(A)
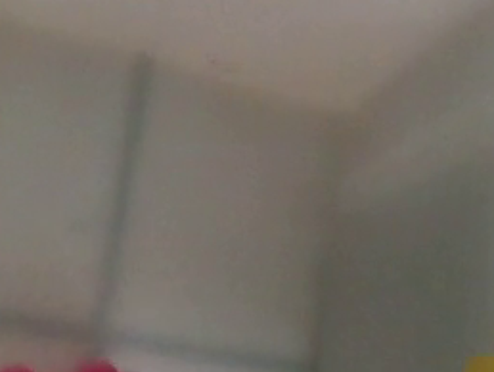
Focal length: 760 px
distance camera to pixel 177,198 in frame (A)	0.181 m
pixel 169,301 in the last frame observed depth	0.175 m
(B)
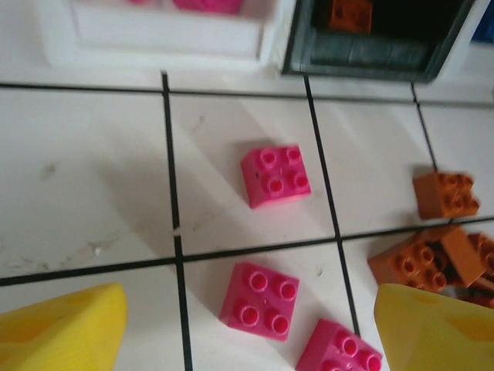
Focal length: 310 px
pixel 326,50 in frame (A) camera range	0.164 m
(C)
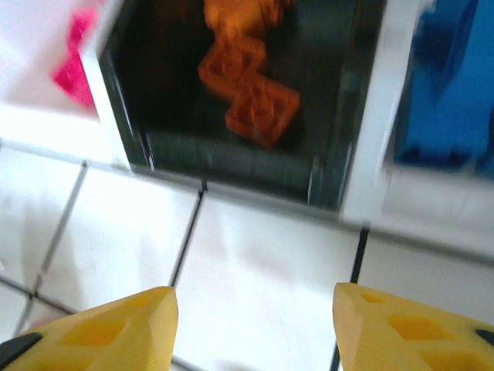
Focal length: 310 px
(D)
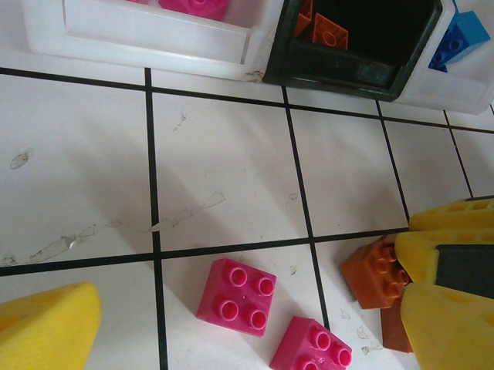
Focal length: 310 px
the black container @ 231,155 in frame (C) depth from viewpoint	0.150 m
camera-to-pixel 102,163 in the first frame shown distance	0.178 m
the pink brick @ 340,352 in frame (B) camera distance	0.154 m
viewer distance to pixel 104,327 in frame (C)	0.071 m
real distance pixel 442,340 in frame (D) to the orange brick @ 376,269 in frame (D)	0.117 m
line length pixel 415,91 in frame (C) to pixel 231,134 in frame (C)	0.103 m
